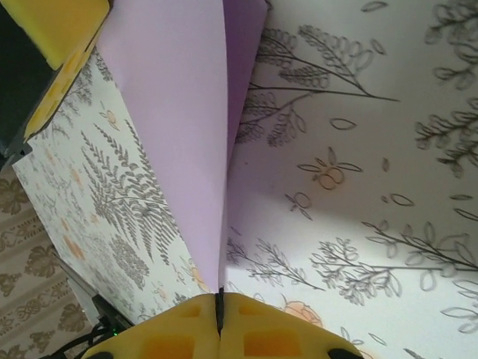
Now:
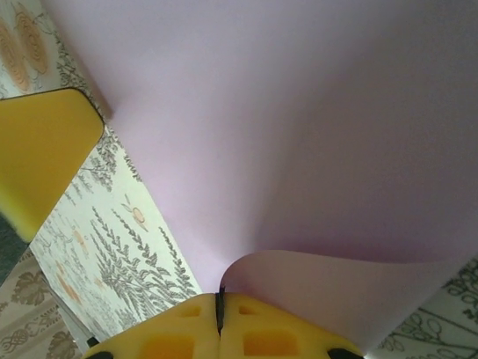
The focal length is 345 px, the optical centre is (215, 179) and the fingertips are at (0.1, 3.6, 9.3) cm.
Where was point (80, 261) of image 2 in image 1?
[78, 204]
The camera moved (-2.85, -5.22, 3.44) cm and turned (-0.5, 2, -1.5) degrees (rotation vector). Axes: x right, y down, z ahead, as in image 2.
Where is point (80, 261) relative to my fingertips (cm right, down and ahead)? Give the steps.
In image 1: (78, 204)
Lens distortion: small
Corrected for the turn = (78, 204) rotated by (0.5, -2, 1.5) degrees = (63, 198)
Parallax in y = 198 − 261 = -63 px
Pixels from centre = 198 − 179 = 19 px
Depth = (focal length × move down − pixels from centre × move ahead) / parallax = (345 × (-5.22) − 19 × 3.44) / (-63) = (-1800.9 − 65.36) / (-63) = -1866.26 / (-63) = 29.6 cm
Right of the camera ≈ -11.7 cm
Down from the camera ≈ 7.2 cm
From the fingertips = (right, down, depth) − fingertips = (-11.7, 7.2, 29.6) − (0.1, 3.6, 9.3) = (-11.8, 3.6, 20.3) cm
Would the fingertips close on that exact spot? no
